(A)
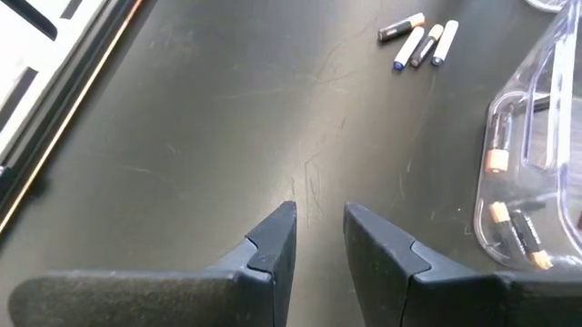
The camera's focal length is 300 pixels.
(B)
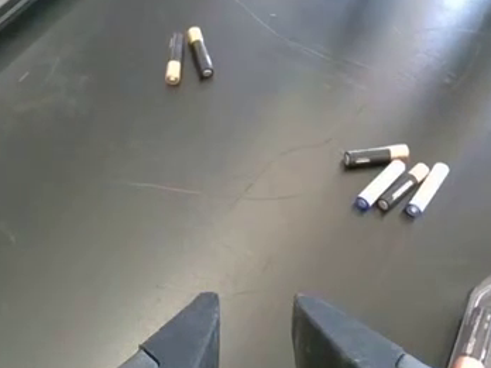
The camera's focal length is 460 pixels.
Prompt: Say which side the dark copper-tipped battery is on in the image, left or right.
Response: right

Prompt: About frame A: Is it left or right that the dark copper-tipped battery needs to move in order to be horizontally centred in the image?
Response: left

